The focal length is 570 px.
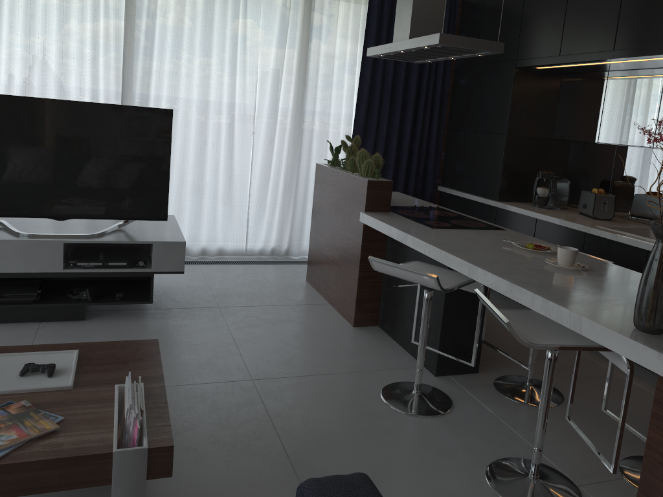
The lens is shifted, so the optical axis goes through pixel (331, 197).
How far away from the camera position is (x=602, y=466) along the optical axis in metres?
2.36

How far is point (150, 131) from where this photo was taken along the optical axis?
11.5 ft

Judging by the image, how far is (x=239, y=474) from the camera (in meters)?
2.10

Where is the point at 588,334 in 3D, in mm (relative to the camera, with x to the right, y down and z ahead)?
(821, 440, 1829)

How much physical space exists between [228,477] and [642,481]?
136 centimetres

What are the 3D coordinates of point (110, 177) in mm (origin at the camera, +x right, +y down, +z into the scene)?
(-1340, -120, 3465)

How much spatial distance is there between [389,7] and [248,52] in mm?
1364

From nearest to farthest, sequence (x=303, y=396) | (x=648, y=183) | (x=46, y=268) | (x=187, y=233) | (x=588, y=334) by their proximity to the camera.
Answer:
(x=588, y=334) < (x=303, y=396) < (x=46, y=268) < (x=648, y=183) < (x=187, y=233)

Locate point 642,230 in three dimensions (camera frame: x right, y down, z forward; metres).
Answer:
(2.17, 0.23, 3.99)

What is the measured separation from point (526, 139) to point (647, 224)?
1.14m

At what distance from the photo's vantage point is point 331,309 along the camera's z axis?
4022 mm

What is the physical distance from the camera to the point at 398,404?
271cm

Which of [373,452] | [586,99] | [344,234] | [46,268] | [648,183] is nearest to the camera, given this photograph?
[373,452]

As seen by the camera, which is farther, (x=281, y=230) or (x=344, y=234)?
(x=281, y=230)

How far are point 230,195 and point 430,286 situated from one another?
9.56ft

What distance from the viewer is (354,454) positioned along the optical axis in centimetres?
229

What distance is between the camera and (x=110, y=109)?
3406 mm

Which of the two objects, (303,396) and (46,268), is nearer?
(303,396)

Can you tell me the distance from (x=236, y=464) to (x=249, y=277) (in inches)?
98.2

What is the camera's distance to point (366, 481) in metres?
1.32

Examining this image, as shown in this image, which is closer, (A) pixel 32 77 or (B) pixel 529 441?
(B) pixel 529 441

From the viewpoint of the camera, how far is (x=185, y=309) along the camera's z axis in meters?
3.75

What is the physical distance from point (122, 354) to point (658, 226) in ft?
7.92
